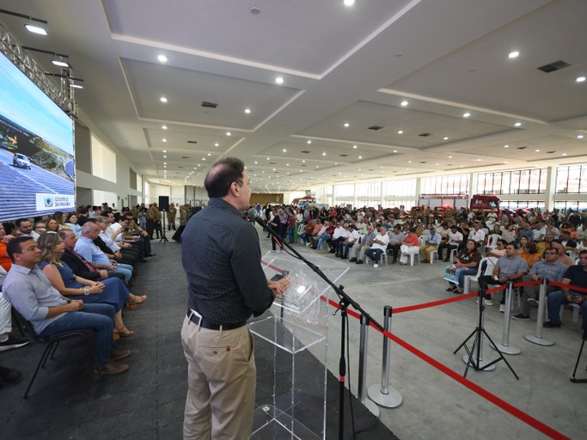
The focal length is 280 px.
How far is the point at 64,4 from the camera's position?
11.0 feet

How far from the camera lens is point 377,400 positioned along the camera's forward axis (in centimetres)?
234

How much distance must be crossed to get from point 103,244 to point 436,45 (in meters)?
6.25

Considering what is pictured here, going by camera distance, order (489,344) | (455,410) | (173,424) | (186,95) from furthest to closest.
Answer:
(186,95) → (489,344) → (455,410) → (173,424)

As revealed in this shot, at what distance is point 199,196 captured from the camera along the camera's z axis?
135 feet

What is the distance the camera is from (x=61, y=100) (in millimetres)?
5228

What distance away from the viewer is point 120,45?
14.3ft

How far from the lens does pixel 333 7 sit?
3.67m

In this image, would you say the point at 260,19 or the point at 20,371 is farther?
the point at 260,19

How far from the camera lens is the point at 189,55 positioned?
15.7 feet

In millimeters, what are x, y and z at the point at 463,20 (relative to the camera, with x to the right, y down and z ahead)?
(2217, -2615, 3777)

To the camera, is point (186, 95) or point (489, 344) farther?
point (186, 95)

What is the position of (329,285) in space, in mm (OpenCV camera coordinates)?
(226, 419, 1801)

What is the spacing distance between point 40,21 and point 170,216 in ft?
35.8

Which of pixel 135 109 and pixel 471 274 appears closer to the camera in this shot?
pixel 471 274

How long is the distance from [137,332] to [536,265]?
5.76 meters

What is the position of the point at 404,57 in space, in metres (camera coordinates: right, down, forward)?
(1.85, -2.74, 4.81)

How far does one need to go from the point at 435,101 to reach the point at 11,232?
9.00m

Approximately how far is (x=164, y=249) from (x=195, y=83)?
529 cm

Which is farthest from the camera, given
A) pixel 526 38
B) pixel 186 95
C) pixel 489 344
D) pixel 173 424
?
pixel 186 95

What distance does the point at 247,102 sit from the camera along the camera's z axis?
738cm

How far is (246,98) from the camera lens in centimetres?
706

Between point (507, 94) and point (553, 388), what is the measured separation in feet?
22.5
